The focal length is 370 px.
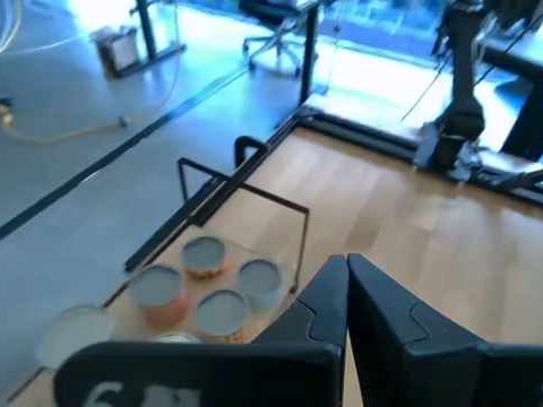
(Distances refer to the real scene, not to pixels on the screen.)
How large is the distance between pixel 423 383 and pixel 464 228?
736 millimetres

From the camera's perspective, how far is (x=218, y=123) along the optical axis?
2.451 meters

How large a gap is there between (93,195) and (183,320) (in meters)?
1.638

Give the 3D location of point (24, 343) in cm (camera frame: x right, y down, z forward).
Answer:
(-86.5, 49.3, 136.9)

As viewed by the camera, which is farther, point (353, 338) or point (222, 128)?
point (222, 128)

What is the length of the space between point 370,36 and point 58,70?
97.86 inches

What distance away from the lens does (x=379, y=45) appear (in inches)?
124.67

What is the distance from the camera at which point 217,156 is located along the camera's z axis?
2200 millimetres

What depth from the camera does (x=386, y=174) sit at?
31.60 inches

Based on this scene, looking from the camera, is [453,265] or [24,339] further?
[24,339]

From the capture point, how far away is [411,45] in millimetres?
3070

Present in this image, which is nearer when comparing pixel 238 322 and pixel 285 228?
pixel 238 322

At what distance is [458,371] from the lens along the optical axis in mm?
39

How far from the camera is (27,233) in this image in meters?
1.733

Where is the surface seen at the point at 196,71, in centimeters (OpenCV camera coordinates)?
(-58.5, -104.1, 297.2)

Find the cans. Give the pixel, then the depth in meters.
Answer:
(222, 308), 0.448 meters

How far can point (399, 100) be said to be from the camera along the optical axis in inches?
106.62

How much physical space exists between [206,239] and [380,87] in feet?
8.763
